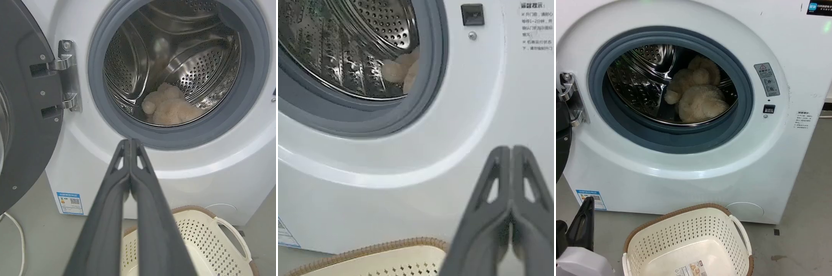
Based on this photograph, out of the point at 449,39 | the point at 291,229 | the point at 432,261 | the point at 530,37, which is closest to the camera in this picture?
the point at 530,37

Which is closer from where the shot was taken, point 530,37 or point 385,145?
point 530,37

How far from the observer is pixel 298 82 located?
1.972 ft

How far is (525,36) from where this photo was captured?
0.322 metres

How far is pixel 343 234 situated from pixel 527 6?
531 mm

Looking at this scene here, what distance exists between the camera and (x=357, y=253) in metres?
0.569

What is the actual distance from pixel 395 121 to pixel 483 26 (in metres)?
0.187

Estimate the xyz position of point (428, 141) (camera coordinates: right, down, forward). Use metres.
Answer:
(0.017, 0.005, 0.484)

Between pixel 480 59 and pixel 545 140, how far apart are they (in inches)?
4.65

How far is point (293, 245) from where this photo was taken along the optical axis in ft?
2.582

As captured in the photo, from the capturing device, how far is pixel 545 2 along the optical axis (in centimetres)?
29.6

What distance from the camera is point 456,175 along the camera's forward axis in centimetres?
47.2

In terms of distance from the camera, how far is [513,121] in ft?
1.256

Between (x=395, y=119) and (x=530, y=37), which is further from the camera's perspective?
(x=395, y=119)

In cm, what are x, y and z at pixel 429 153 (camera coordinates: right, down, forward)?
(1.9, 2.1, 49.4)

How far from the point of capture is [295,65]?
610 millimetres

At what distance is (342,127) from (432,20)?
230mm

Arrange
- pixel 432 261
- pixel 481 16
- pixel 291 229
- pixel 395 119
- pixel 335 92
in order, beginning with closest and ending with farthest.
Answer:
1. pixel 481 16
2. pixel 395 119
3. pixel 432 261
4. pixel 335 92
5. pixel 291 229

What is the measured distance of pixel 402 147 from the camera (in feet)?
1.682

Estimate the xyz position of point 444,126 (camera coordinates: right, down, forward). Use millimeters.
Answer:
(37, -16, 457)

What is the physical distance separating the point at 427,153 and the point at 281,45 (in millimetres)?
297

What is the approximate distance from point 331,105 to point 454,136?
0.721ft

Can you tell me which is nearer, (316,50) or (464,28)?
(464,28)
